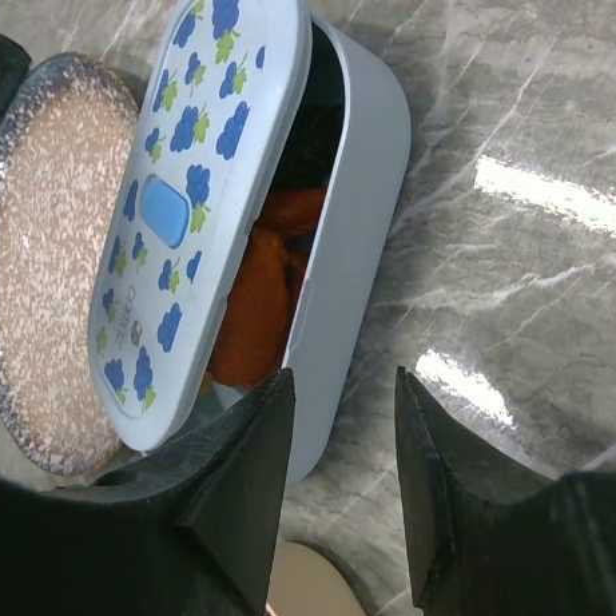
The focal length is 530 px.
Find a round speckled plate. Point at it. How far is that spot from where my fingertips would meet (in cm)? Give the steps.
Where the fingertips would meet: pixel (341, 383), depth ≈ 14.9 cm
Round speckled plate: pixel (58, 161), depth ≈ 36.1 cm
Forward = object depth - fingertip depth = 36.1 - 14.9 = 21.2 cm
Right of the fingertips ≈ -20.4 cm
Down from the fingertips ≈ -12.7 cm
Straight-line distance = sqrt(forward^2 + right^2 + down^2) = sqrt(21.2^2 + (-20.4)^2 + (-12.7)^2) = 32.0 cm
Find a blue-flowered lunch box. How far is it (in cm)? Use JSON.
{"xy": [238, 67], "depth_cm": 17.3}
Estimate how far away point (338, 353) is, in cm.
19.8
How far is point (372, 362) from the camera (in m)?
0.21
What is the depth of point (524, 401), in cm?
17.2
